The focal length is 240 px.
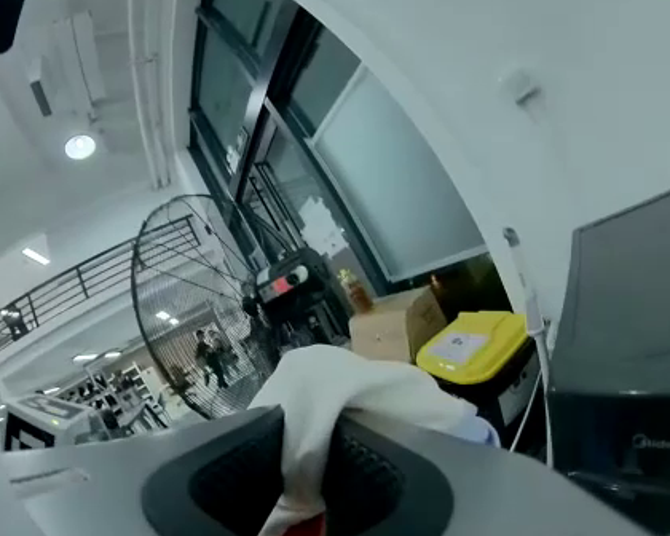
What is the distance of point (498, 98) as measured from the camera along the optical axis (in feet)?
2.00

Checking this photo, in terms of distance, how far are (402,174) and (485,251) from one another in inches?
24.27

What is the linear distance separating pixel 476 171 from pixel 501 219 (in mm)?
185

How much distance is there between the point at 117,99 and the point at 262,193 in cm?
326.9

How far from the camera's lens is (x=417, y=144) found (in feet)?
3.95

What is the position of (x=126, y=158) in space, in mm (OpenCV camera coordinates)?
(-3986, -2265, 3565)

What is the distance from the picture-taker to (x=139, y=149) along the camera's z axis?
363.3cm

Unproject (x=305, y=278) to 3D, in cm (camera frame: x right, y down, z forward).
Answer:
(-7.2, 2.5, 59.0)

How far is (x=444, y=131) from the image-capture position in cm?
78.4

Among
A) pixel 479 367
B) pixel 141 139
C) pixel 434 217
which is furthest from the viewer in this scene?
pixel 141 139

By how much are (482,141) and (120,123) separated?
5.16 metres

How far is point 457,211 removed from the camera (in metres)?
1.21

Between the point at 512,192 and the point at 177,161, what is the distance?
4.91 metres

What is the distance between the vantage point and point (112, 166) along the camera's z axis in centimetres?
343.9

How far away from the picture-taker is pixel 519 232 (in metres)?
0.74

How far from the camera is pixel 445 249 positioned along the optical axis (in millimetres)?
1364

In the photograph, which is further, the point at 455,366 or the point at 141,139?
the point at 141,139

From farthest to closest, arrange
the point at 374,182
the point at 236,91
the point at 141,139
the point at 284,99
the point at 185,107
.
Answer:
the point at 141,139
the point at 185,107
the point at 236,91
the point at 284,99
the point at 374,182

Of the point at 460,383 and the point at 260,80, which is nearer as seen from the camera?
the point at 460,383

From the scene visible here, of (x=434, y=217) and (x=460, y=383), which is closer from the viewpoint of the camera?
(x=460, y=383)

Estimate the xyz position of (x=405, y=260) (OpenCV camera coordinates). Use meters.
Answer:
(0.478, -0.052, 1.613)

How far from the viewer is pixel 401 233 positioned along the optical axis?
1547mm

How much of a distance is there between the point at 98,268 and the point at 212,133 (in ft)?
10.88
